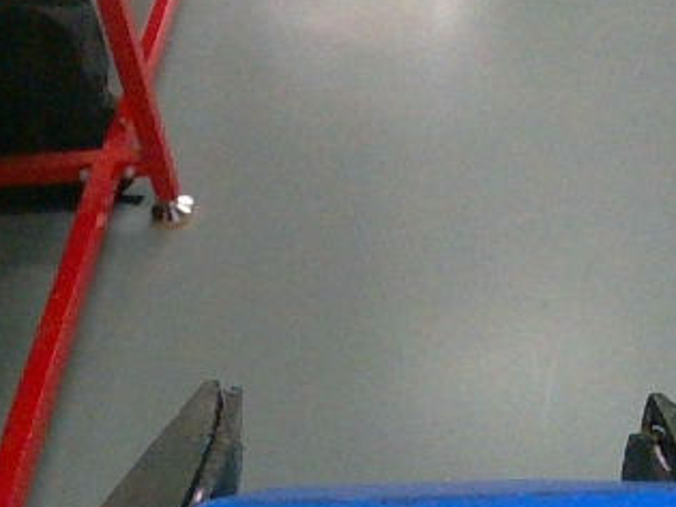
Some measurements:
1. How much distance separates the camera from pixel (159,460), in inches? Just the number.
3.4
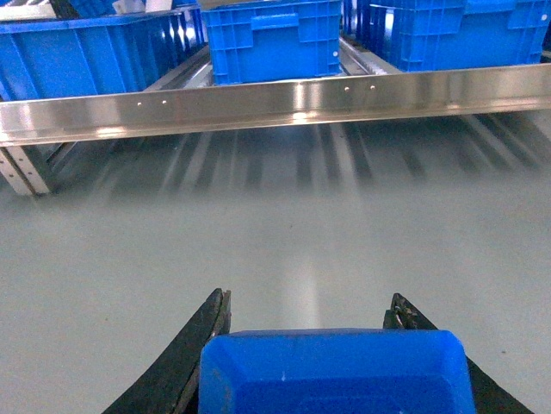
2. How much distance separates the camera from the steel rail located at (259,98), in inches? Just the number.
31.1
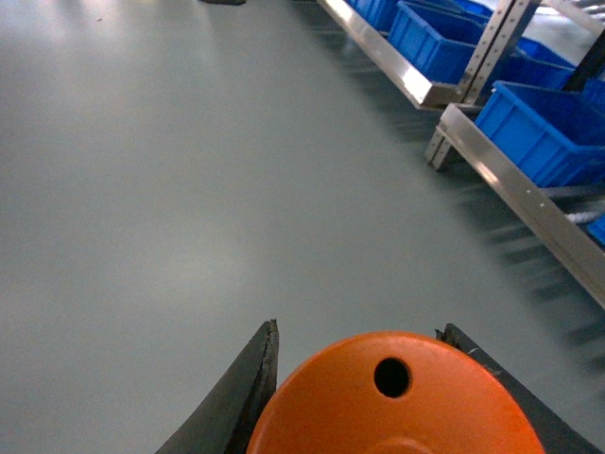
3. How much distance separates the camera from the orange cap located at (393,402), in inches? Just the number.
2.5
